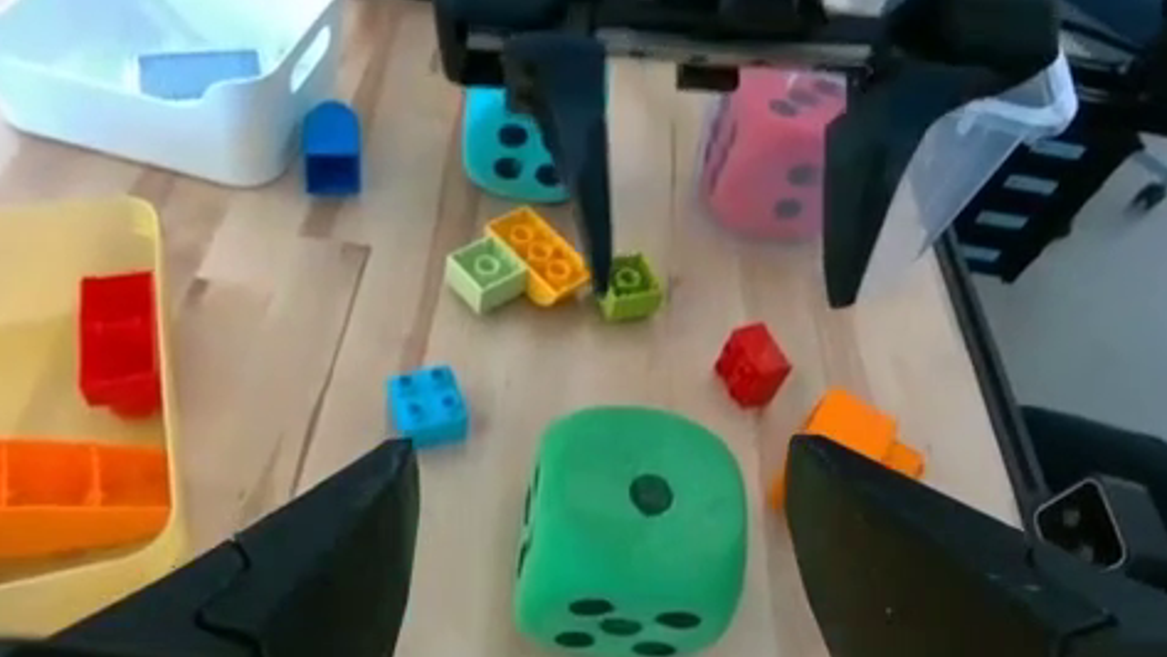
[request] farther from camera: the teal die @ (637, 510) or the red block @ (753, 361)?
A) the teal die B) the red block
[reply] B
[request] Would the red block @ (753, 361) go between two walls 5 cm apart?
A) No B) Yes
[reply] B
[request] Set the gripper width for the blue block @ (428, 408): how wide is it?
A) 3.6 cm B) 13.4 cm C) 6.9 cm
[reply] A
